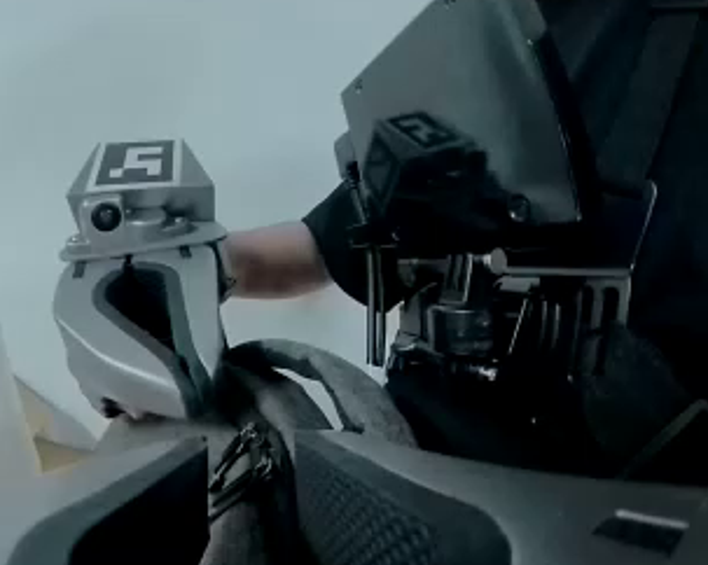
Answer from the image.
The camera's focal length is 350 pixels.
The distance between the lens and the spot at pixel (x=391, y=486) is 3.0 inches.
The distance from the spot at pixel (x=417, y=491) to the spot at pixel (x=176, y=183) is 7.7 inches.
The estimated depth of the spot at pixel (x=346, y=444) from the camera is 4.0 inches.
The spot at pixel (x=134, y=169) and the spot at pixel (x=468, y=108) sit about 7.5 inches from each other.
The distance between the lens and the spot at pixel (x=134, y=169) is 7.3 inches.
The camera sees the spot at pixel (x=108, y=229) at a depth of 6.5 inches.
